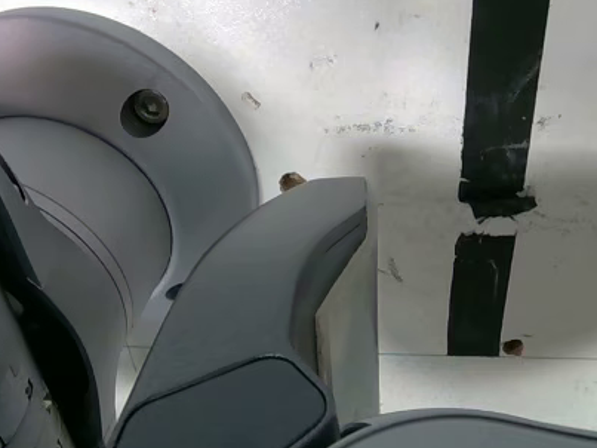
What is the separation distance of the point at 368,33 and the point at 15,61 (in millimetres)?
89

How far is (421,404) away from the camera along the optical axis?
0.721 ft

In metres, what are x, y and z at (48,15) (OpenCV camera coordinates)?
(-0.062, -0.051, 0.153)

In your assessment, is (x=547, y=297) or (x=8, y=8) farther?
(x=547, y=297)

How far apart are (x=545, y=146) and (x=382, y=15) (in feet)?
0.194

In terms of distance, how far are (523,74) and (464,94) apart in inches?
0.64

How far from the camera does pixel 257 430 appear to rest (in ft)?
0.220

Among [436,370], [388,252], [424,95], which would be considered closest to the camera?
[424,95]

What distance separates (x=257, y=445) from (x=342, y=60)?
113 mm

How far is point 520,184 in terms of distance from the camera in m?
0.167

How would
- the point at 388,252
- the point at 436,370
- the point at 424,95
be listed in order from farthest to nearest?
the point at 436,370 > the point at 388,252 > the point at 424,95

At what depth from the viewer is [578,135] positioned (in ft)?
0.518

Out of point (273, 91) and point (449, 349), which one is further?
point (449, 349)

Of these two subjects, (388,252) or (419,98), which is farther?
(388,252)

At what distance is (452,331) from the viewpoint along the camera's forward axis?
0.199m

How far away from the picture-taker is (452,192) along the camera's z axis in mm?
171

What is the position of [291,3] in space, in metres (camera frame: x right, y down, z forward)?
(-0.002, -0.055, 0.149)

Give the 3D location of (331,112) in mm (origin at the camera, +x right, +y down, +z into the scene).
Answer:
(9, -31, 162)

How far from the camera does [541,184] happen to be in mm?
166

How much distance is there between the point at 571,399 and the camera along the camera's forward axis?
0.695 feet

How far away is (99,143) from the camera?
160 mm

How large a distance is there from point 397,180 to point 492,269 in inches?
1.80
